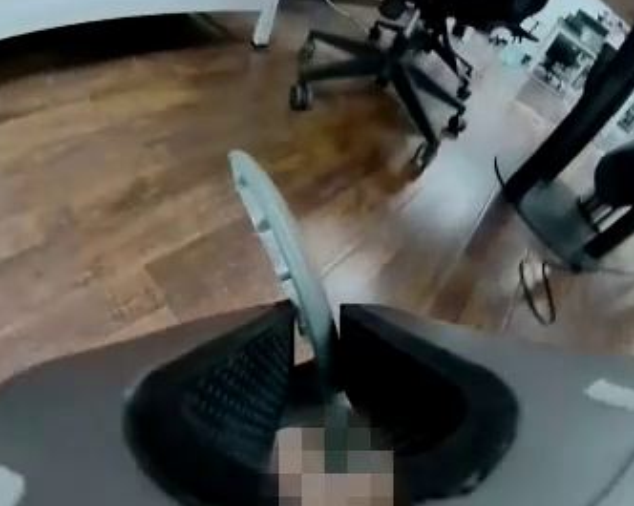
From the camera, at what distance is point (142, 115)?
0.501 metres

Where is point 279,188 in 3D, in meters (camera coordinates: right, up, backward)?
(-0.071, 0.121, -0.536)

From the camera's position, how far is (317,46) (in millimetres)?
930

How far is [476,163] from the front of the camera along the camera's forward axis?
85.7 centimetres

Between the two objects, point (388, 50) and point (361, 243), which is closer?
point (361, 243)

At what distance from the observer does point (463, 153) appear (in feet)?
2.811

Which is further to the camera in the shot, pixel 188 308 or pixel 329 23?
pixel 329 23

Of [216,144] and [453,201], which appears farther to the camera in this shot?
[453,201]

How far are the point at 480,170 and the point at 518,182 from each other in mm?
129

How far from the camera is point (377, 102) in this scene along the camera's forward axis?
841 mm

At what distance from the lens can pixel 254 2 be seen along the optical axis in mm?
634

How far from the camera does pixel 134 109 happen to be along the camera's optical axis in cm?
50.1

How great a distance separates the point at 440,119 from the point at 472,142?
15.1cm

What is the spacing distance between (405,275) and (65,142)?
68.5 cm

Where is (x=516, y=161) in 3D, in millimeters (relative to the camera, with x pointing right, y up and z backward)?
(808, 323, -982)

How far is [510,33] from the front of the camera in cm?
309.5

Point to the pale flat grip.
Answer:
(272, 239)

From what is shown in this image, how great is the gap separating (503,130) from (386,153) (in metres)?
0.873
